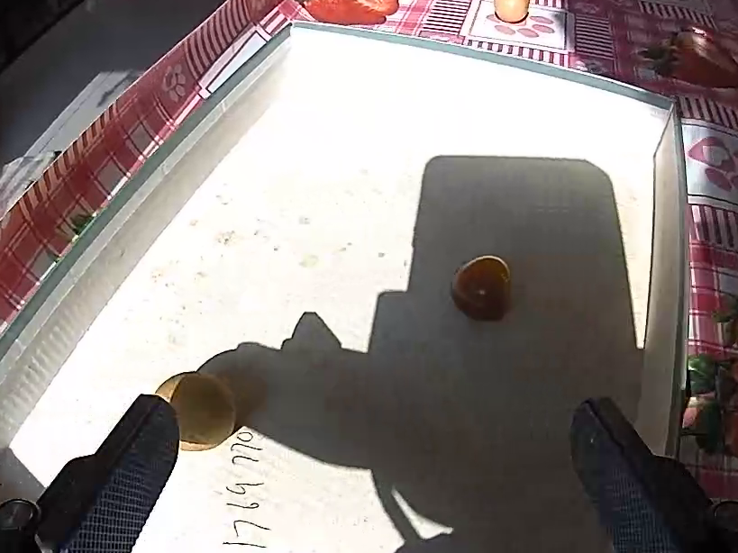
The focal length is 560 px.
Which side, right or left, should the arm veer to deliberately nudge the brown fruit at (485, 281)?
right
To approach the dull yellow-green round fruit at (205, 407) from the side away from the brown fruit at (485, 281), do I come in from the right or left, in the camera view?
left
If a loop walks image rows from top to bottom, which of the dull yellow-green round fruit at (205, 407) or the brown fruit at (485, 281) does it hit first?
the brown fruit
